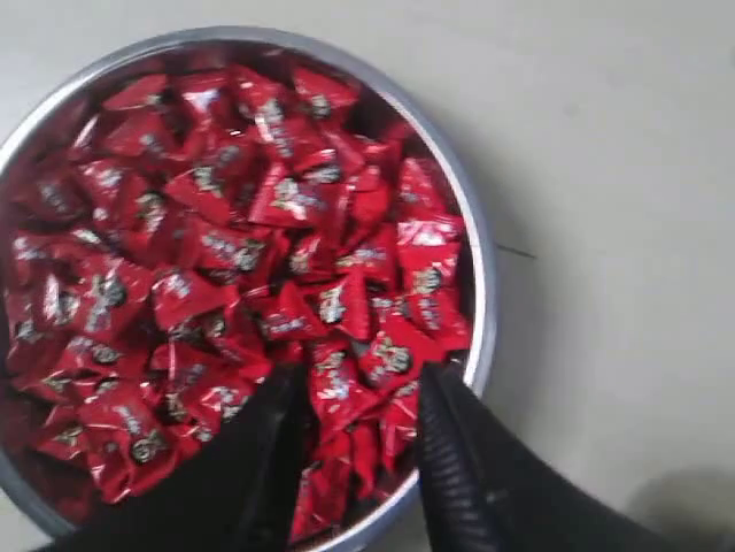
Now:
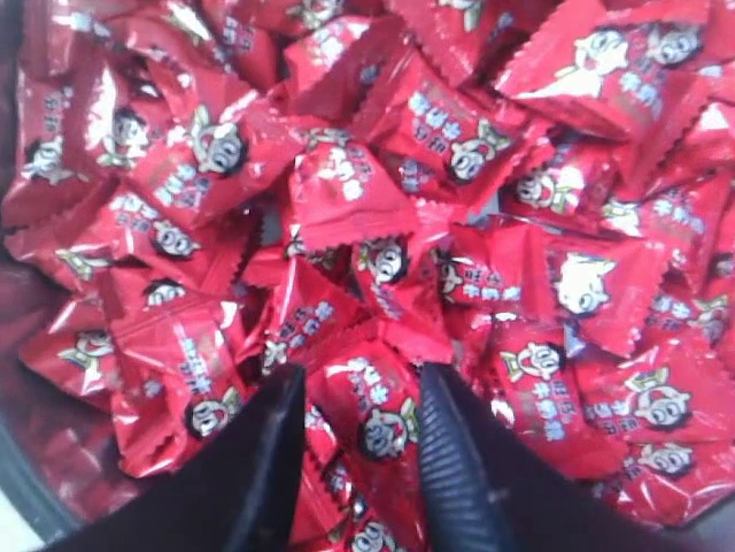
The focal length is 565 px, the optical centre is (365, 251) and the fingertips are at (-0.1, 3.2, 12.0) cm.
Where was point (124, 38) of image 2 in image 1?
[52, 255]
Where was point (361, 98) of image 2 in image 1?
[178, 246]
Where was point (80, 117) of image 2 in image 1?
[40, 303]
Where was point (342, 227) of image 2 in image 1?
[182, 312]
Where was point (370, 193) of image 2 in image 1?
[194, 291]
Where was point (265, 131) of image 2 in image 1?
[132, 277]
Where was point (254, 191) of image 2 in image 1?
[136, 309]
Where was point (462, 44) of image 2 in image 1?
[219, 205]
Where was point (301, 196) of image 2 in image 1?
[158, 303]
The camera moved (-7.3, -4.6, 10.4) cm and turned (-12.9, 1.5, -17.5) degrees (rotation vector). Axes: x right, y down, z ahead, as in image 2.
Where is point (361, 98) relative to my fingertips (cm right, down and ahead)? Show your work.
Same point in image 1: (178, 246)
Lens distortion: small
Corrected for the turn = (178, 246) rotated by (12.9, -1.5, 17.5) degrees = (184, 56)
Parallax in x = 184 - 361 = -177 px
Pixels from centre = 184 - 365 = -181 px
Depth = (focal length * move right - pixels from centre * move ahead) / parallax = (565 * (-7.3) - (-181) * 10.4) / (-177) = (-4124.5 - (-1882.4)) / (-177) = -2242.1 / (-177) = 12.7 cm
Right of the camera = (x - centre x) * depth / focal length = (361 - 365) * 12.7 / 565 = -0.1 cm
Down from the camera = (y - centre y) * depth / focal length = (98 - 251) * 12.7 / 565 = -3.4 cm
Offset = (right, down, depth) - fingertips = (-0.1, -3.4, 12.7) - (-0.1, 3.2, 12.0) = (0.0, -6.6, 0.7) cm
Between the fingers? no
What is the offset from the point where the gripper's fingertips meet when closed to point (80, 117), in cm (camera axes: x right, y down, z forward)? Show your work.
Same point in image 1: (40, 303)
Lens distortion: small
Corrected for the turn = (40, 303) rotated by (12.9, -1.5, 17.5) degrees = (31, 70)
Parallax in x = 31 - 80 = -49 px
Pixels from centre = 31 - 365 = -334 px
Depth = (focal length * move right - pixels from centre * move ahead) / parallax = (565 * (-7.3) - (-334) * 10.4) / (-49) = (-4124.5 - (-3473.6)) / (-49) = -650.9 / (-49) = 13.3 cm
Right of the camera = (x - centre x) * depth / focal length = (80 - 365) * 13.3 / 565 = -6.7 cm
Down from the camera = (y - centre y) * depth / focal length = (117 - 251) * 13.3 / 565 = -3.2 cm
Offset = (right, down, depth) - fingertips = (-6.7, -3.2, 13.3) - (-0.1, 3.2, 12.0) = (-6.6, -6.4, 1.3) cm
Between the fingers? no
